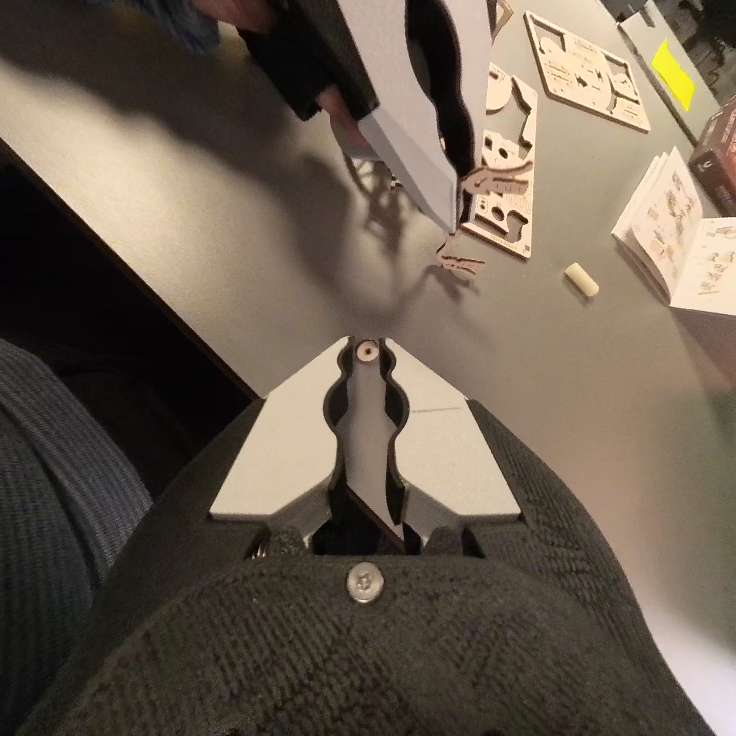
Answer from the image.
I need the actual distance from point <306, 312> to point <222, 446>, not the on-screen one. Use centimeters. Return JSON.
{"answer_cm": 8.5}

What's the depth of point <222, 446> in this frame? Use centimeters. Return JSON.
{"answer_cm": 8.0}

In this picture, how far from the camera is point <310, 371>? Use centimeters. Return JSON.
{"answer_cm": 10.9}

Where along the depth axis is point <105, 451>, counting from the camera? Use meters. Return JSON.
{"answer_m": 0.139}

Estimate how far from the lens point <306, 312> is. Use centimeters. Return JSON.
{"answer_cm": 15.0}

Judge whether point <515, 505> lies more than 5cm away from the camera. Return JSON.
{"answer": true}

